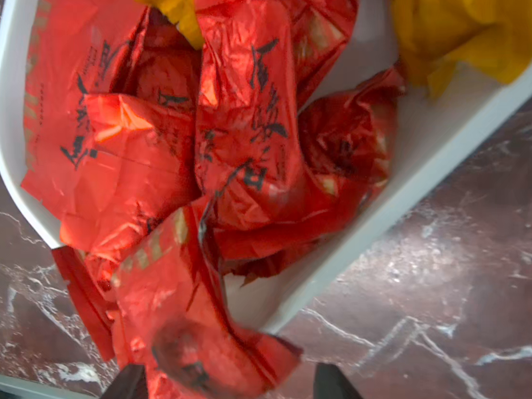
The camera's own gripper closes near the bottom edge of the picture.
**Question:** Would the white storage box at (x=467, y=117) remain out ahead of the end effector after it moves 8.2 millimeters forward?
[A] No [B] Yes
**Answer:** B

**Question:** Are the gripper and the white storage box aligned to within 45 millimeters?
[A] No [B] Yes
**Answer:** A

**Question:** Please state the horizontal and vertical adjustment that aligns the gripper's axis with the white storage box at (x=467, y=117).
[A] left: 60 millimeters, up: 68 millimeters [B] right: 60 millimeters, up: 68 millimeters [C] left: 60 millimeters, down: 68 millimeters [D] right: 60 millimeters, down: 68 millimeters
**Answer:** B

